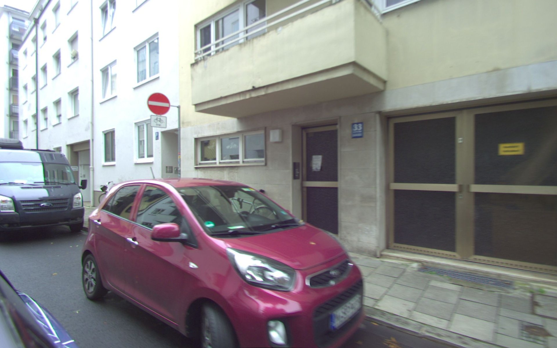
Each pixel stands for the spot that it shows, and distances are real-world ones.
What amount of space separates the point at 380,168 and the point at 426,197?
30.9 inches

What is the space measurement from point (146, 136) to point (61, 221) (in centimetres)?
568

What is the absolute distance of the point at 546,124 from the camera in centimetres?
367

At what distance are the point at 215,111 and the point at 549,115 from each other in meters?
5.23

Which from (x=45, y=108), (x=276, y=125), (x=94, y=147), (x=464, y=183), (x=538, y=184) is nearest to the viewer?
(x=538, y=184)

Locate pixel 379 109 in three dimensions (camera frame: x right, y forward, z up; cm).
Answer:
(170, 464, 99)

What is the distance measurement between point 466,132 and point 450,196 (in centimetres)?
91

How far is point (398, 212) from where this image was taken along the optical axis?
4710mm

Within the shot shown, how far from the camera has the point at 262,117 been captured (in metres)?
6.28

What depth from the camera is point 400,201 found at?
15.3 ft

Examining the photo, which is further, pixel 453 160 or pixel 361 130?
pixel 361 130

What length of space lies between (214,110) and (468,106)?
4.35m

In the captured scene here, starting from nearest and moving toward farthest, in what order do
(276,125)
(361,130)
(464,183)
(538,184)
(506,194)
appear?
(538,184) < (506,194) < (464,183) < (361,130) < (276,125)

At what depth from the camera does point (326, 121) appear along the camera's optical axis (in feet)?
18.1

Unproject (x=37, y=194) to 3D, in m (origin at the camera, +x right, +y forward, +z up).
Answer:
(-5.80, 7.09, -0.51)

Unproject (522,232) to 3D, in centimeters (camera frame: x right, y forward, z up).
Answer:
(321, 374, -74)

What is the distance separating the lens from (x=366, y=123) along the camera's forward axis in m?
4.76

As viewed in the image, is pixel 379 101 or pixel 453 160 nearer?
pixel 453 160

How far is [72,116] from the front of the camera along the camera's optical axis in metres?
16.3

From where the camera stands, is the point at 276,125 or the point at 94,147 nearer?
the point at 276,125

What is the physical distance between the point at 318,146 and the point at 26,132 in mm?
29192

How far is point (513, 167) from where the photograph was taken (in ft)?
12.6

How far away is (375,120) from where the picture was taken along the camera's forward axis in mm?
4678
